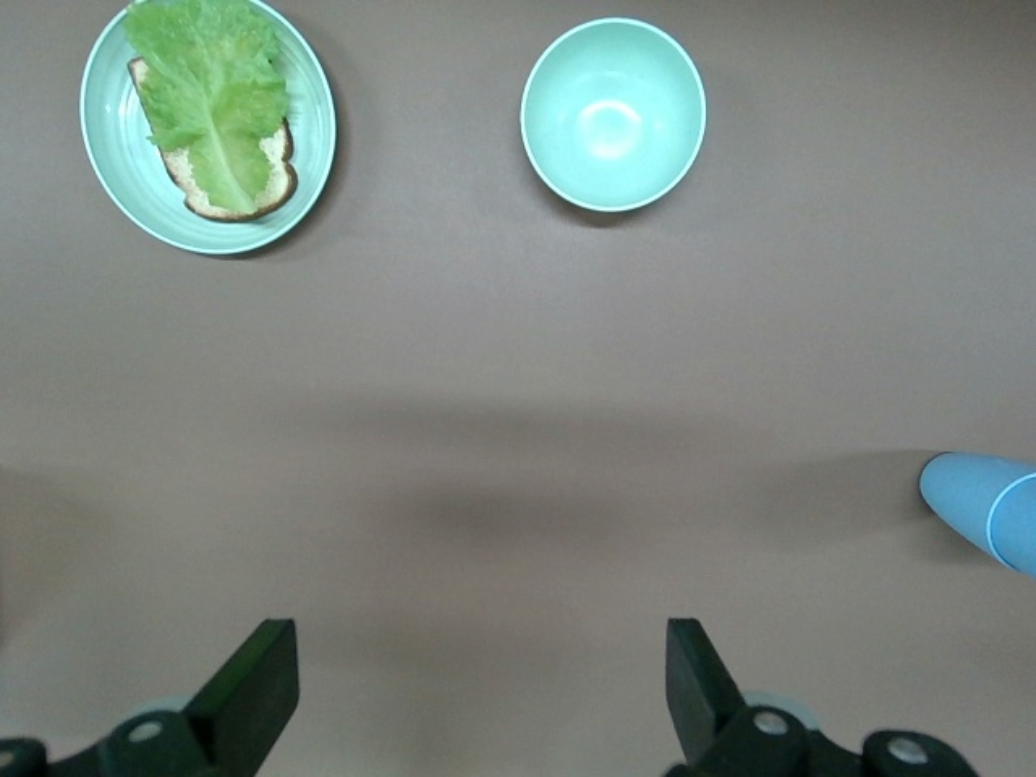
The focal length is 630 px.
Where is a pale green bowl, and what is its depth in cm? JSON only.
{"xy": [612, 101], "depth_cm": 49.0}
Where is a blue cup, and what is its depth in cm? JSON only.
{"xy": [983, 494], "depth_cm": 46.8}
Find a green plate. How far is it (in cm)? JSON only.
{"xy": [123, 157], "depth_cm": 50.1}
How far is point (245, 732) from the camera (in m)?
0.122
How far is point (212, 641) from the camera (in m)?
0.590
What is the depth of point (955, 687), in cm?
58.9
